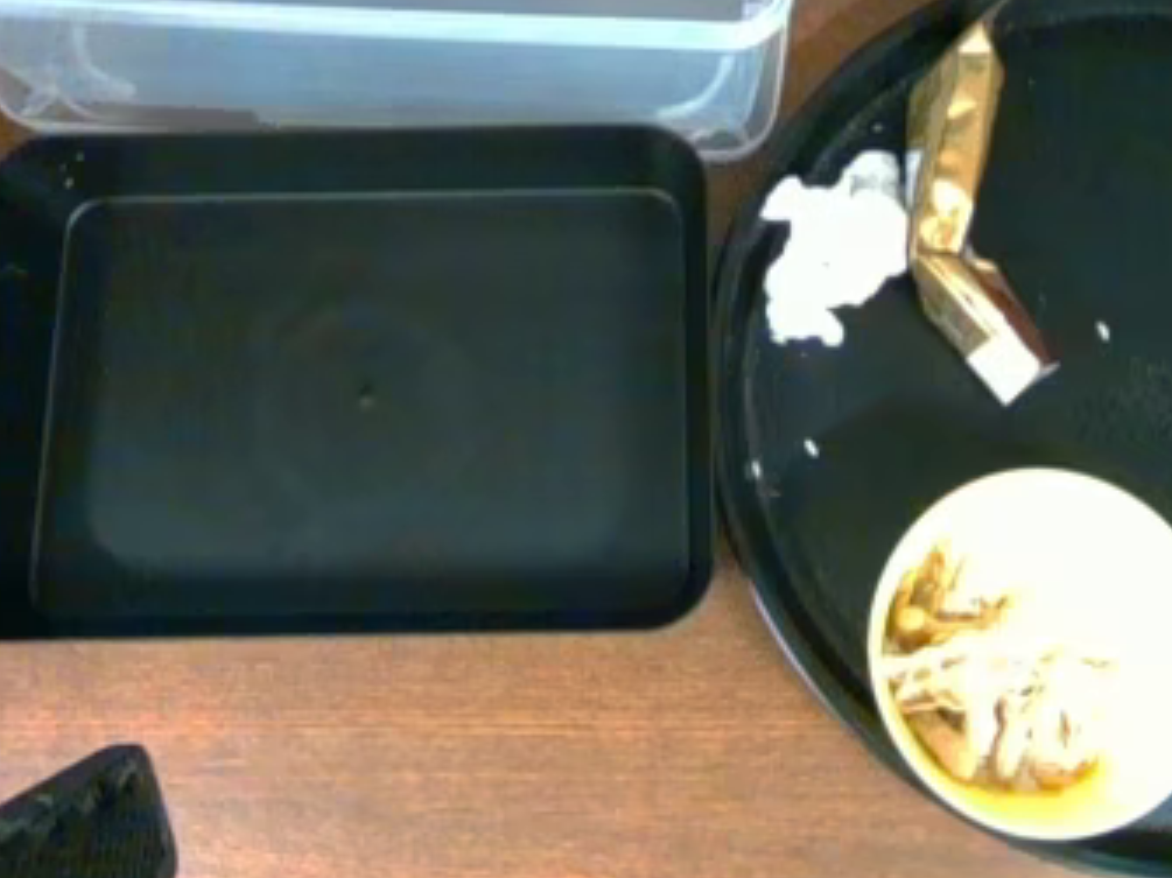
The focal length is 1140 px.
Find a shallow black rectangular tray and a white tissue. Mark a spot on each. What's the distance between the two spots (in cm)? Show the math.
Shallow black rectangular tray: at (323, 383), depth ≈ 44.4 cm
White tissue: at (827, 250), depth ≈ 43.6 cm
Offset in the image plane ≈ 20.3 cm
Depth offset = 44.4 - 43.6 = 0.8 cm
Distance = sqrt(offset in the image plane^2 + depth offset^2) = sqrt(20.3^2 + 0.8^2) = 20.3 cm
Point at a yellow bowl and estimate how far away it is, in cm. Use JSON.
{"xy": [1044, 641], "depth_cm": 41.4}
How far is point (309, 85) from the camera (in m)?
0.419
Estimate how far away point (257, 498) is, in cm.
43.5
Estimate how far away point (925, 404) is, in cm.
44.5
